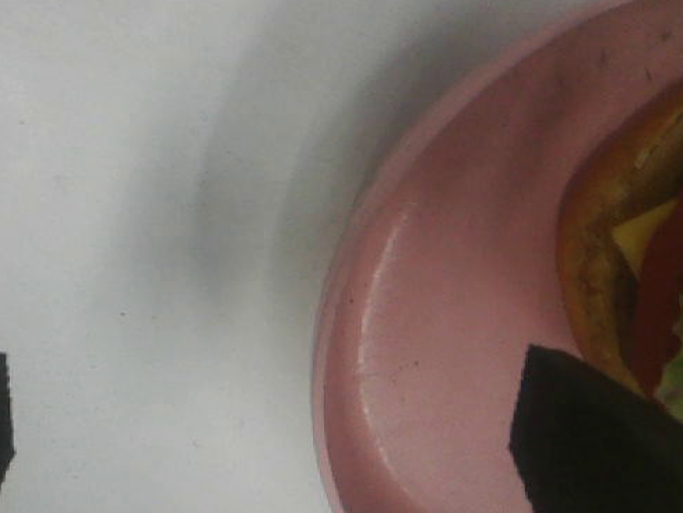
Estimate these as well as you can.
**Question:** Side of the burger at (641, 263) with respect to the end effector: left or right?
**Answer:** Right.

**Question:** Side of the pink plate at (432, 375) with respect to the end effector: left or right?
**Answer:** Right.

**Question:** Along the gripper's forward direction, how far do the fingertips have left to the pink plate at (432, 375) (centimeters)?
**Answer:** 8.6 centimeters.

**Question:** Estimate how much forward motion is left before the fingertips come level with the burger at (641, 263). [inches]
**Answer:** 1.8 inches.

